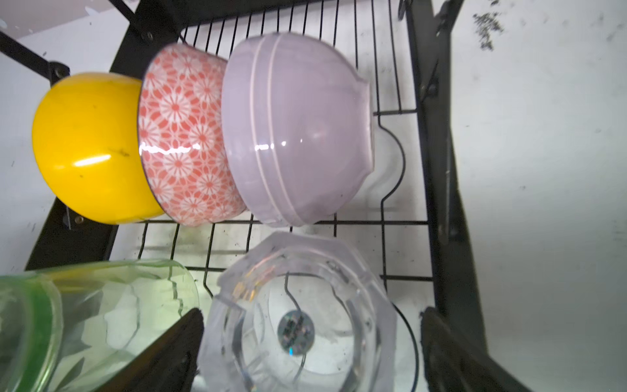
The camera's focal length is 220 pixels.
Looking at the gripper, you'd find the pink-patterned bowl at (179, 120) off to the left in this shot.
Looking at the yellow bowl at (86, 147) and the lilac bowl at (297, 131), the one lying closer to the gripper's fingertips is the lilac bowl.
